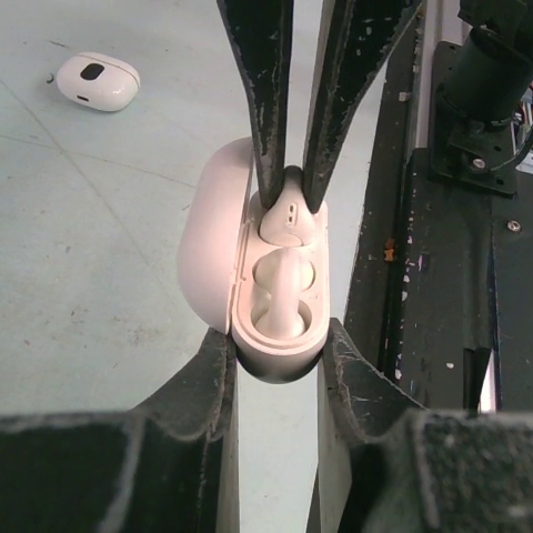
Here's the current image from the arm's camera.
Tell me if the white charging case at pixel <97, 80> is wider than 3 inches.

Nope

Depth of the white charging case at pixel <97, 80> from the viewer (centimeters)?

It's about 33.3 centimeters away.

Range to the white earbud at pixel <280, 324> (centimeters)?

Approximately 11.2 centimeters.

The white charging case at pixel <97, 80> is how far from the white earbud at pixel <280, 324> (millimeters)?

About 297 millimeters, straight-line.

